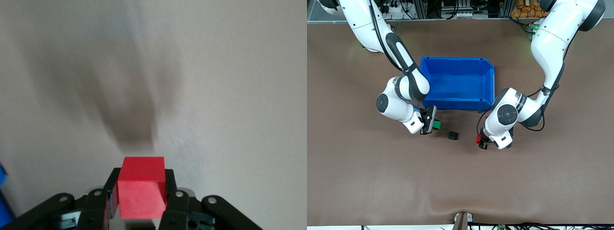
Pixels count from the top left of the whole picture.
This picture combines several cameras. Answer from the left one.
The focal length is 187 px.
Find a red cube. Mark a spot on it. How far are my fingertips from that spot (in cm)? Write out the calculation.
Where the fingertips would meet: at (143, 187), depth: about 16.4 cm
Red cube: at (142, 187), depth: about 13.0 cm
Ahead = object depth - fingertip depth = 13.0 - 16.4 = -3.4 cm
Right of the fingertips: about 0.1 cm
Down from the fingertips: about -1.3 cm
Total distance = sqrt(ahead^2 + right^2 + down^2) = sqrt((-3.4)^2 + 0.1^2 + (-1.3)^2) = 3.6 cm
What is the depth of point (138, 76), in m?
0.177
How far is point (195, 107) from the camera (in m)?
0.188
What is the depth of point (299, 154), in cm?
20.9
